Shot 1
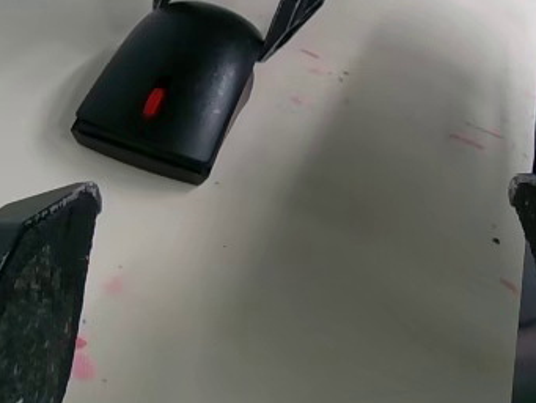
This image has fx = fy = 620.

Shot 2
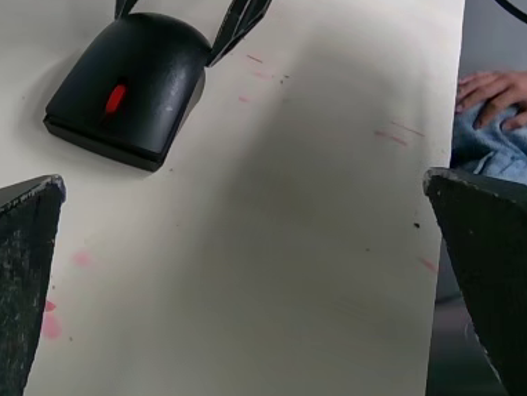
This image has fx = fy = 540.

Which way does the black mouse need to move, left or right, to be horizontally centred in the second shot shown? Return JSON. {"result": "right"}
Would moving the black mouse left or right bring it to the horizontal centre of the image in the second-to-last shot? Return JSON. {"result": "right"}
